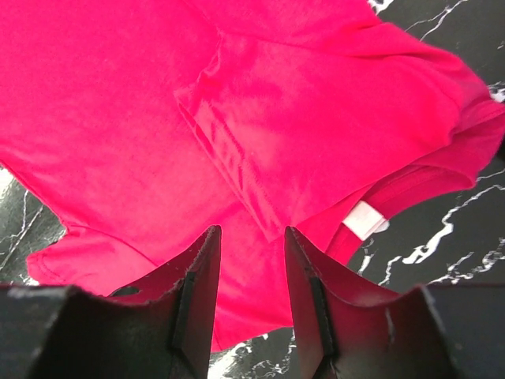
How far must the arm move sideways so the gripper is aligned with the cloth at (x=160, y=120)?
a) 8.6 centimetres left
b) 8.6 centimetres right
a

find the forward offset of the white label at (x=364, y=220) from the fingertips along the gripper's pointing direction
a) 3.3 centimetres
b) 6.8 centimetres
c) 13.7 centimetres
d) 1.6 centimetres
b

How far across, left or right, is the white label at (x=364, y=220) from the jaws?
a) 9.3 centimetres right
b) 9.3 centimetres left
a

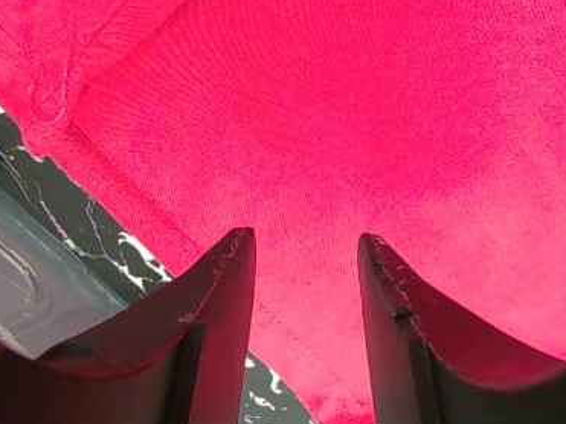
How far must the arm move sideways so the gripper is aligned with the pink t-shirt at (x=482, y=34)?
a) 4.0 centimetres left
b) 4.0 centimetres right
b

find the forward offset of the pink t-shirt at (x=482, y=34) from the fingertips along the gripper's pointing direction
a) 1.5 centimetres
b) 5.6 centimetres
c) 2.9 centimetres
c

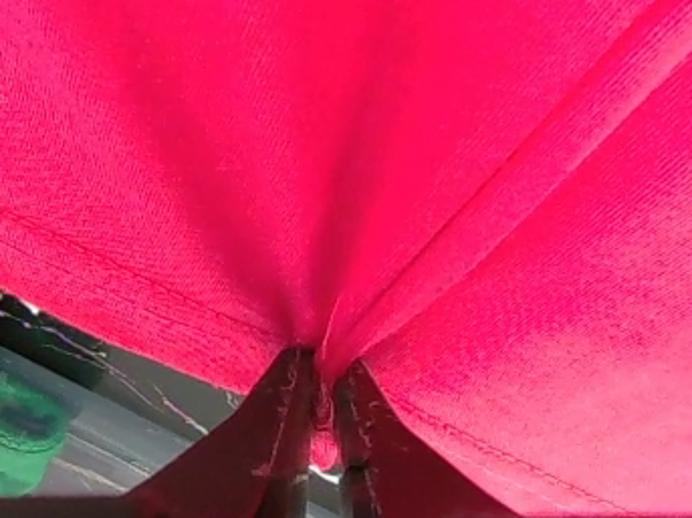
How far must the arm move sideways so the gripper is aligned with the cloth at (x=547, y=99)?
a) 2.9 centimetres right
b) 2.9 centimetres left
a

